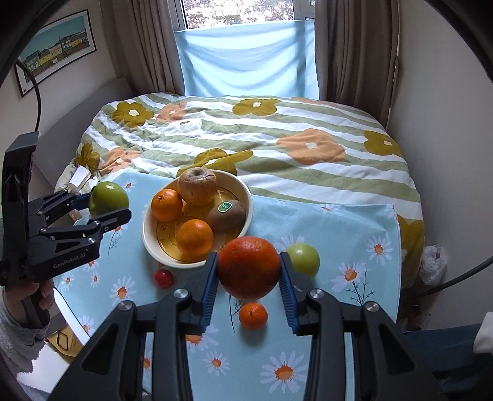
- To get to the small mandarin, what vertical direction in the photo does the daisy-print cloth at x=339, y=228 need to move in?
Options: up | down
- down
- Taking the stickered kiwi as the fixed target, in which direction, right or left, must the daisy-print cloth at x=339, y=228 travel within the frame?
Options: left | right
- left
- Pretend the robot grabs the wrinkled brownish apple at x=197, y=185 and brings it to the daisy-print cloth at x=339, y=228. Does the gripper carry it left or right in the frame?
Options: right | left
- right
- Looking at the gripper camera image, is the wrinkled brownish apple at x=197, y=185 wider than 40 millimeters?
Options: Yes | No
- Yes
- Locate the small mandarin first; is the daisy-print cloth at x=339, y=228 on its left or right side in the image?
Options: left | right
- right
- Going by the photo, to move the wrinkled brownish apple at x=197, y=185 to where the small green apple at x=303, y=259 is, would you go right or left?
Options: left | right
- right
